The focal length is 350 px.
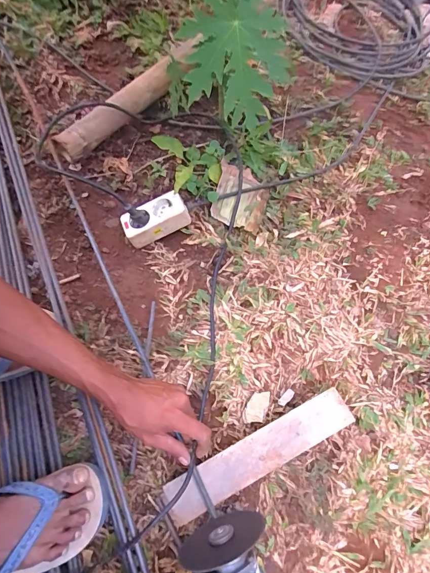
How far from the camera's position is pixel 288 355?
22.35 inches

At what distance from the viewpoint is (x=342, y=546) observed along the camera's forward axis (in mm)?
443

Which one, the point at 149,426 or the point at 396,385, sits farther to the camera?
the point at 396,385

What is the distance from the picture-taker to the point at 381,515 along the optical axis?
45.4 cm

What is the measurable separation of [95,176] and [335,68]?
2.009ft

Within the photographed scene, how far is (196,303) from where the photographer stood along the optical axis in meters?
0.607

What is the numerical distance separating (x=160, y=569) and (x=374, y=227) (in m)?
0.663

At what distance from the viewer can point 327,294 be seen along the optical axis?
2.038 feet

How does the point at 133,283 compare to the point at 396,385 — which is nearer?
the point at 396,385

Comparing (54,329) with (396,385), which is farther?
(396,385)

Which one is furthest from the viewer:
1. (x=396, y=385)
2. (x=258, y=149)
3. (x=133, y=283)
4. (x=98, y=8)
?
(x=98, y=8)

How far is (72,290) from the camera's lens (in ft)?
2.098

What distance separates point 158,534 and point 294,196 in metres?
0.613

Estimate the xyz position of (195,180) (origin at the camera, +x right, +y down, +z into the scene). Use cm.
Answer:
(-3.3, -19.3, 66.9)

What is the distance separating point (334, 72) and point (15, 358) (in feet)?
2.915

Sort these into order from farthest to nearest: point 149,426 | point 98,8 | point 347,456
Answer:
point 98,8, point 347,456, point 149,426

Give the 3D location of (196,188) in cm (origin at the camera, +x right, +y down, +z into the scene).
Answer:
(-3.2, -17.8, 67.1)

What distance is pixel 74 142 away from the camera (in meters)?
0.685

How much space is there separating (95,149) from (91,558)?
70.9 cm

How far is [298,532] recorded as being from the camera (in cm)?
45.5

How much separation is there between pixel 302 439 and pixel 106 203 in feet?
1.812

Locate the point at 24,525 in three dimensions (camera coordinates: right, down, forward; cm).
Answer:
(-23.3, 29.5, 43.0)

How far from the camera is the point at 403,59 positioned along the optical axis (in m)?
0.866
